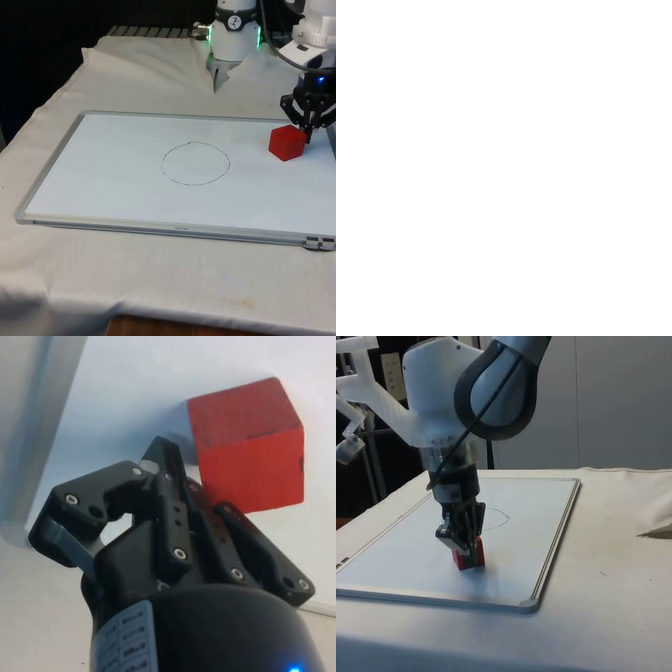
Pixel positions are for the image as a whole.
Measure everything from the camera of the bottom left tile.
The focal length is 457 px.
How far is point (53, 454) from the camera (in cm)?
29.5
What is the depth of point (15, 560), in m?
0.37
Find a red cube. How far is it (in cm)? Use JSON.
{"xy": [246, 441], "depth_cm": 21.8}
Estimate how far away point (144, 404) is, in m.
0.27
